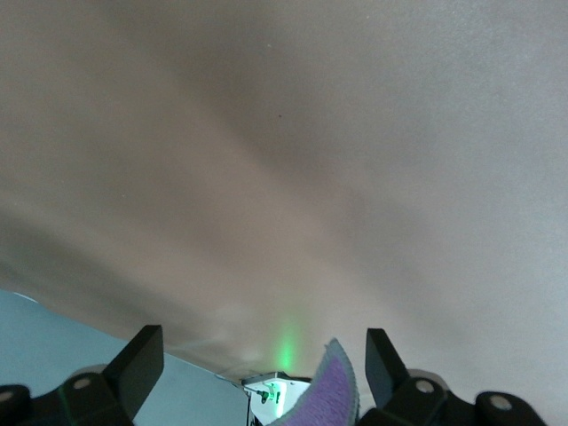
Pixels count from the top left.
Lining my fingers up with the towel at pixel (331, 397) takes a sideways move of 33 millimeters right.
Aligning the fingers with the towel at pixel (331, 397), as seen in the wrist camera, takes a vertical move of 28 millimeters down.
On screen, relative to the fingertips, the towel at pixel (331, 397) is lower.
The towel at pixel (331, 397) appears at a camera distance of 171 millimeters.
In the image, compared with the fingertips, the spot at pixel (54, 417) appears lower.
